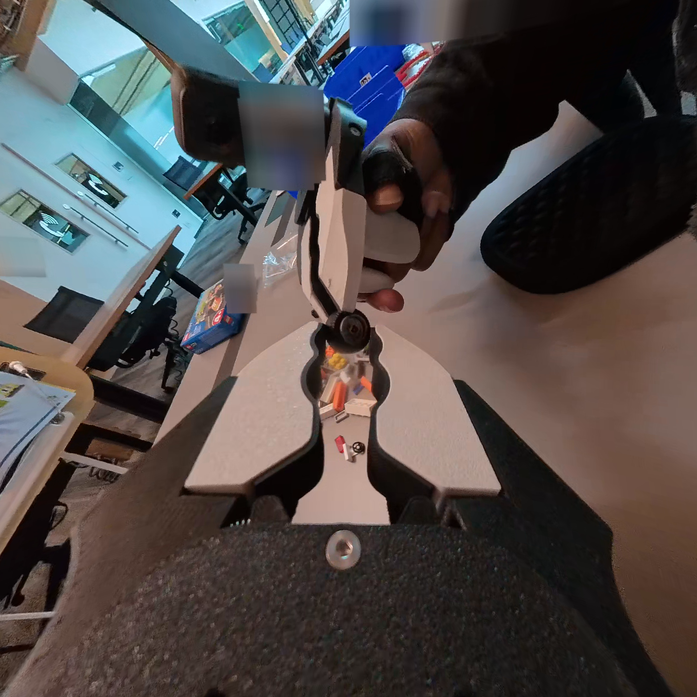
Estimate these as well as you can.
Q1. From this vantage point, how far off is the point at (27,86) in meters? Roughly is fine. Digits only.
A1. 4.2

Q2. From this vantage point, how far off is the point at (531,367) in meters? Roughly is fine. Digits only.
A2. 0.2

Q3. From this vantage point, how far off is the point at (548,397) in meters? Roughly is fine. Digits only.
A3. 0.2

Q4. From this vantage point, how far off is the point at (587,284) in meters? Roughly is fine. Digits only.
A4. 0.2

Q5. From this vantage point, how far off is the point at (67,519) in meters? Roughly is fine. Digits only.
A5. 2.4

